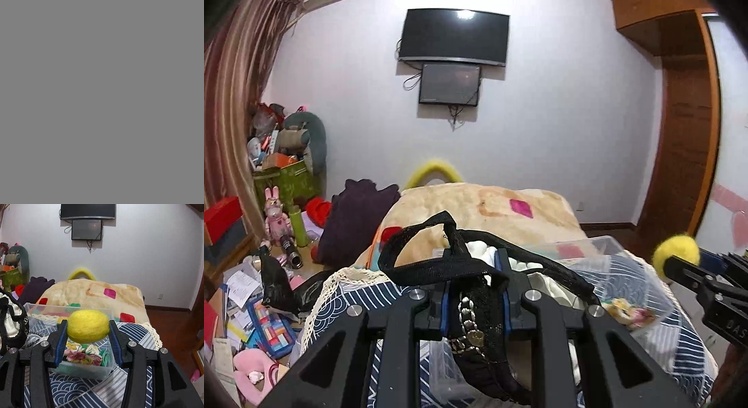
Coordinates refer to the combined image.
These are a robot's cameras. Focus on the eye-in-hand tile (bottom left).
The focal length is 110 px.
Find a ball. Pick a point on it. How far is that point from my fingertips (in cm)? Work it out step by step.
Where the fingertips would meet: pixel (88, 327), depth ≈ 12.9 cm
Ball: pixel (88, 328), depth ≈ 9.4 cm
Forward = object depth − fingertip depth = 9.4 − 12.9 = -3.5 cm
Right of the fingertips ≈ 0.0 cm
Down from the fingertips ≈ -0.8 cm
Distance = √(forward² + right² + down²) = √((-3.5)² + 0.0² + (-0.8)²) = 3.6 cm
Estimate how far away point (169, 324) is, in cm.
125.4
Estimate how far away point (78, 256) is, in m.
1.440
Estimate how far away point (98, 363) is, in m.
0.157
